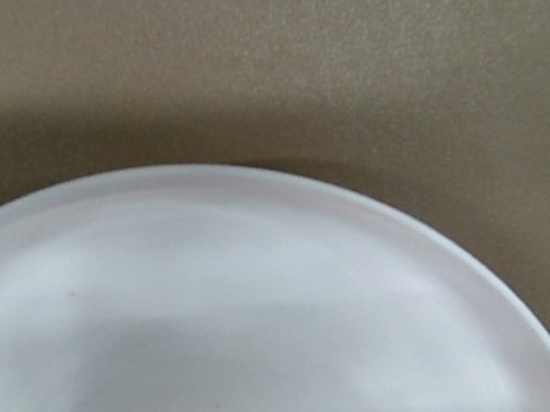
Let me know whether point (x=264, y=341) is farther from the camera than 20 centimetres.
No

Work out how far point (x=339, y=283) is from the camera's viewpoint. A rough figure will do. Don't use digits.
Thirteen centimetres

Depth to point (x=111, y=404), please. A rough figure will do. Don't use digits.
Fourteen centimetres

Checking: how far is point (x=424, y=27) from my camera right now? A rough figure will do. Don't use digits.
Thirteen centimetres

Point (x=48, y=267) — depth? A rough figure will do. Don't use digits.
Thirteen centimetres

